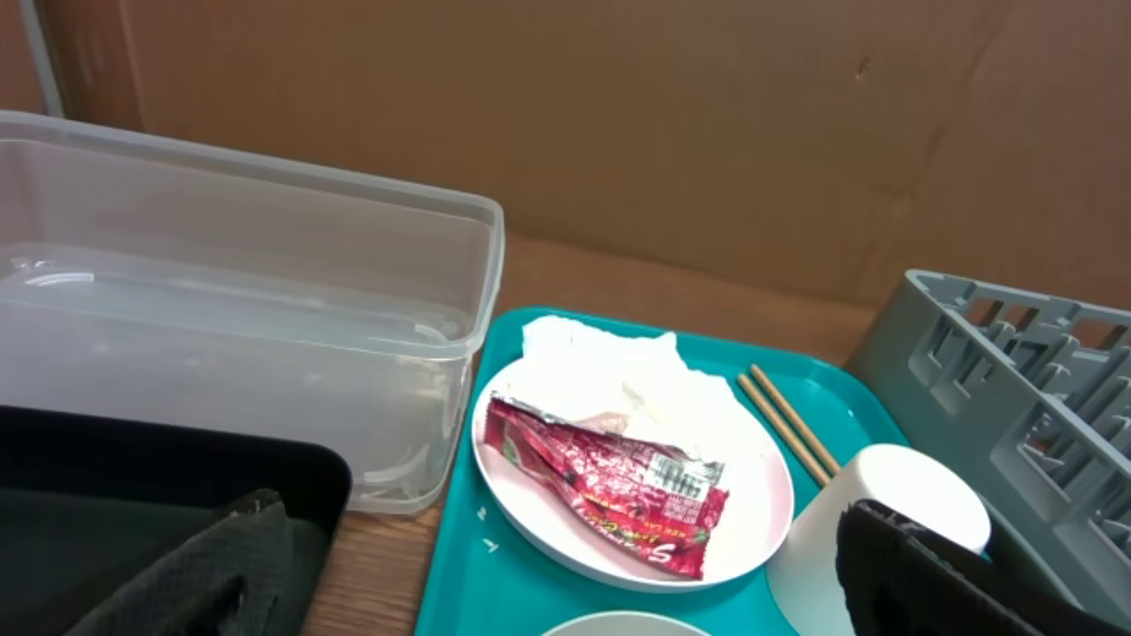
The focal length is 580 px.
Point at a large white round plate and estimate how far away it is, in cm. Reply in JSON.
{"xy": [764, 504], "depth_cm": 32.6}
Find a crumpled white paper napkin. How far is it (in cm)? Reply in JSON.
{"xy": [601, 361], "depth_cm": 37.4}
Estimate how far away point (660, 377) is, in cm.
37.6
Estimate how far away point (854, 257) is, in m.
0.613
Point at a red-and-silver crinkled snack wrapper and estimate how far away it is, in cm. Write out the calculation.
Position in the image: (610, 486)
Edges: (487, 444), (715, 526)
Apparent size = √((715 − 487)² + (526 − 444)²) = 242 px
True size ≈ 12.1 cm
Distance = focal length × true size / apparent size = 580 × 12.1 / 242 = 29.0 cm
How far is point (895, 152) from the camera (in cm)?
55.4
